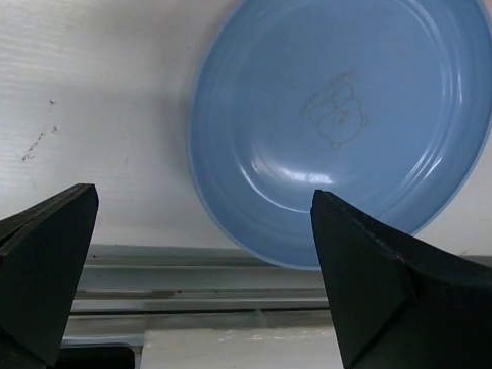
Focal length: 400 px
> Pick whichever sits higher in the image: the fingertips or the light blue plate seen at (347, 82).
The light blue plate seen at (347, 82).
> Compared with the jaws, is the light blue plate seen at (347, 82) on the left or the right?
Right.
